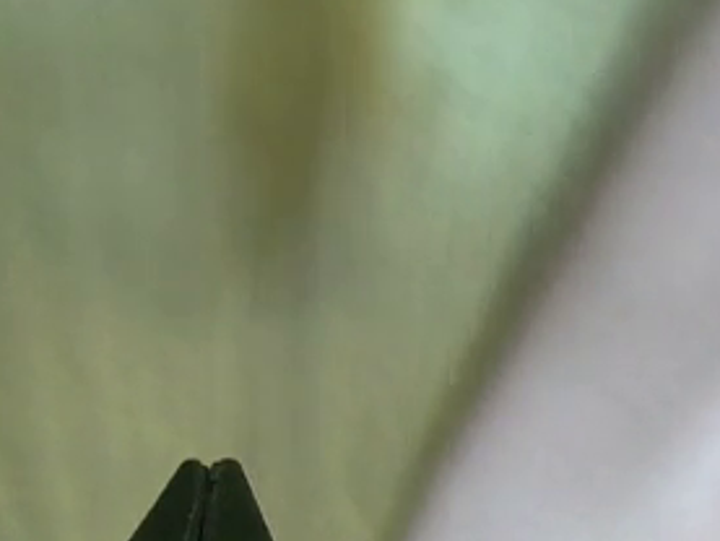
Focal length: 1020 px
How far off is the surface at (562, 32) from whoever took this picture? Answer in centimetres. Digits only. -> 14
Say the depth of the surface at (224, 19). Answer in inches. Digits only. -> 5
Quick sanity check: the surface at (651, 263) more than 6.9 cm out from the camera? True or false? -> True.
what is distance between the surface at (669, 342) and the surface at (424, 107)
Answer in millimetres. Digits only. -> 60
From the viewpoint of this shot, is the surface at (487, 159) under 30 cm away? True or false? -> True.
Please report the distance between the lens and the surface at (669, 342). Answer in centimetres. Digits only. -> 17
